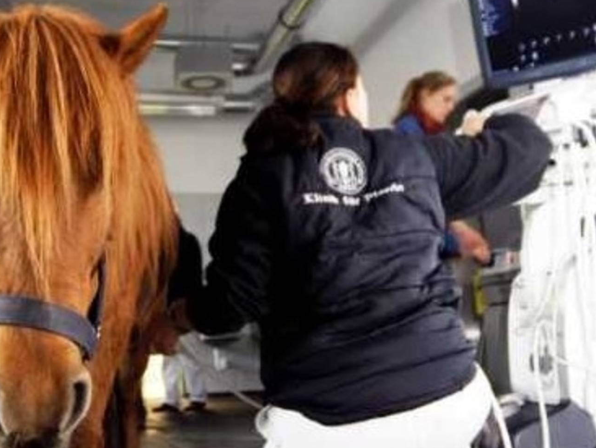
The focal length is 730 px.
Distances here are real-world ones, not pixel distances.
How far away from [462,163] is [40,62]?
2.33ft

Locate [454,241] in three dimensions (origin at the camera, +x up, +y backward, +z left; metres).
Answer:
(-0.06, -2.56, -0.55)

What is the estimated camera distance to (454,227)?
2.63 meters

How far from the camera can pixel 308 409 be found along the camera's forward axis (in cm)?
117

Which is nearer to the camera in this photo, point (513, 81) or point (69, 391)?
point (69, 391)

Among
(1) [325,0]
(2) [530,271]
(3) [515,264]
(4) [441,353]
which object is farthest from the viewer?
(1) [325,0]

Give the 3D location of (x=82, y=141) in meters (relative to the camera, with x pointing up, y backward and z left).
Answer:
(0.10, -0.89, 0.27)

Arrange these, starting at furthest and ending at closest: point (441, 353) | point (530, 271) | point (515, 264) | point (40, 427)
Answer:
point (515, 264) > point (530, 271) > point (441, 353) > point (40, 427)

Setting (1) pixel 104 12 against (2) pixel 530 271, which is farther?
(1) pixel 104 12

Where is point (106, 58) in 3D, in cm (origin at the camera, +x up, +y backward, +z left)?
(24, -104, 28)

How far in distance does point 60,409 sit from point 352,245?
1.76ft

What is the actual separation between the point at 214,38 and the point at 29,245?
5740 mm

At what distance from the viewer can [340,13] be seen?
557 centimetres

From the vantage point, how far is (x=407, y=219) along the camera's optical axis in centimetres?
118

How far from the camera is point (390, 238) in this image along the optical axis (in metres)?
1.17

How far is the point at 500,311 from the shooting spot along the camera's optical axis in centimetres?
284

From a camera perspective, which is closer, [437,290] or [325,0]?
[437,290]

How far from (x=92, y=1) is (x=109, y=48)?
489 cm

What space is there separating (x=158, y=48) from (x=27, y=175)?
5613 millimetres

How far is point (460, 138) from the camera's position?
51.1 inches

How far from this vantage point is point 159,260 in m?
1.64

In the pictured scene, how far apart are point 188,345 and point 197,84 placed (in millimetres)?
3672

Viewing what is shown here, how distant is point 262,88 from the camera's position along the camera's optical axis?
22.9ft
